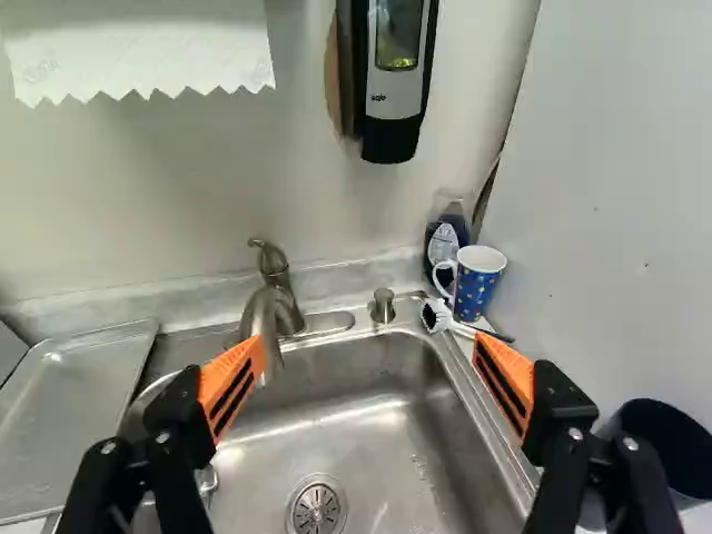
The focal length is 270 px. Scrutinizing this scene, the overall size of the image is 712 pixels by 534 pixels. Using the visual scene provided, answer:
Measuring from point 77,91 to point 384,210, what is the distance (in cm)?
44.4

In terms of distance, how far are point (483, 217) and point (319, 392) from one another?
51.1 centimetres

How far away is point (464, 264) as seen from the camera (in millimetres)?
480

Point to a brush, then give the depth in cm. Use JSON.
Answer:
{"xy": [436, 316], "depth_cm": 50.9}

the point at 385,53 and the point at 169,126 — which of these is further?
the point at 169,126

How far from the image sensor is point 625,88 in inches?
10.74

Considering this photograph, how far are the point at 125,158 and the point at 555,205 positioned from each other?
2.108 ft

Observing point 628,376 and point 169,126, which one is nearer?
point 628,376

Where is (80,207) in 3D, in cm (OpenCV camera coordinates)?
(-45.9, -11.2, 41.4)

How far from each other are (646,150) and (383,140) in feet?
0.970

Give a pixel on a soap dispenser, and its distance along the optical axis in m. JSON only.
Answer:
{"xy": [395, 78], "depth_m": 0.336}

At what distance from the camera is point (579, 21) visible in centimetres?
30.7

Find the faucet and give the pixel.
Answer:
[275, 297]

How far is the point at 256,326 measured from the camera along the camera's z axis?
0.289m

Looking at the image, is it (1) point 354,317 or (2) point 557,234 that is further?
(1) point 354,317

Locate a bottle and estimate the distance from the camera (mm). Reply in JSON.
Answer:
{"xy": [448, 236], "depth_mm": 523}

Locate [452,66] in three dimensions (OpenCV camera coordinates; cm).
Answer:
(13.5, -33.3, 41.5)

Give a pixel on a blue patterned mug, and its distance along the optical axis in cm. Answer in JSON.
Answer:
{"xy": [475, 284], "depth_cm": 48.6}

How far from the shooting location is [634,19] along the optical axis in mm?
251

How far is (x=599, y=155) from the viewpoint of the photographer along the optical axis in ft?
1.028

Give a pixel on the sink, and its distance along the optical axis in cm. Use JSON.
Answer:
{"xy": [384, 446], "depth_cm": 56.0}

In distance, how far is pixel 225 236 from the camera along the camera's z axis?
0.503 metres

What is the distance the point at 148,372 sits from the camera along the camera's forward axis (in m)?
0.470
